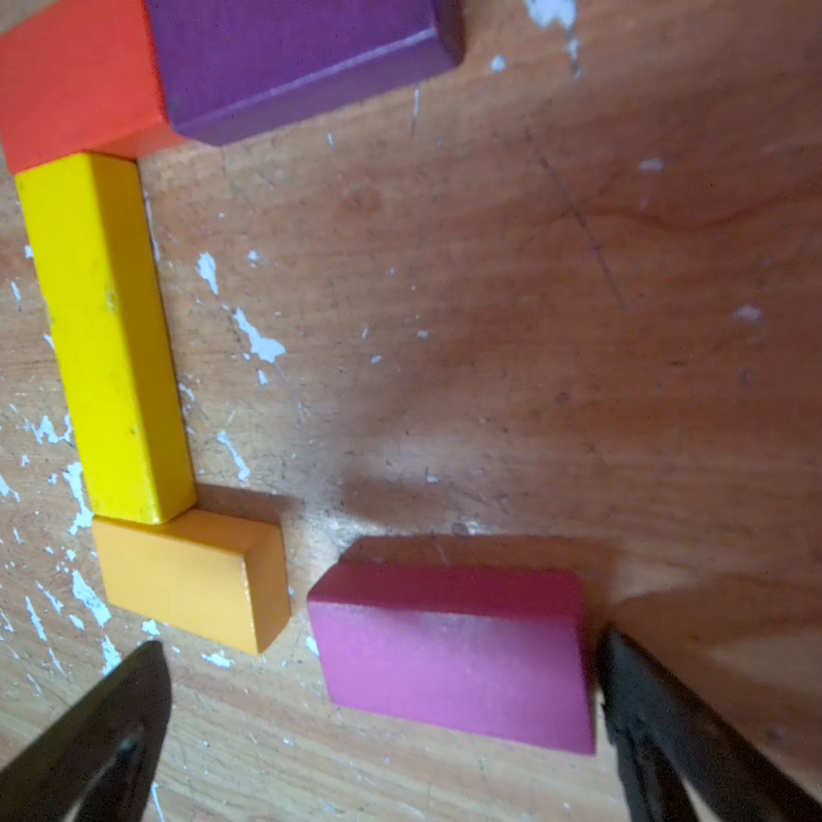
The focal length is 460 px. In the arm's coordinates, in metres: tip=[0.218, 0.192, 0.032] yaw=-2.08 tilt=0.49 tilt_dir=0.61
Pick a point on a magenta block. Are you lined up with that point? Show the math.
Magenta block: at (453, 655)
Spot straight below the gripper: (398, 646)
Gap right in the image ≈ 0.012 m
Gap up in the image ≈ 0.002 m
Image right, in the arm's axes = (cos(yaw), sin(yaw)) = (cos(-2.08), sin(-2.08)) = (-0.487, -0.873)
Image up, in the arm's axes = (-sin(yaw), cos(yaw)) = (0.873, -0.487)
Move = gap right * image right + gap up * image up = 0.012 * (-0.487, -0.873) + 0.002 * (0.873, -0.487) = (-0.004, -0.011) m
New position = tip + move = (0.218, 0.192) + (-0.004, -0.011) = (0.214, 0.181) m
Length of the move = sqrt((-0.004)^2 + (-0.011)^2) = 0.012 m
Lined up (within 0.02 m)? 0.012 < 0.02, so yes
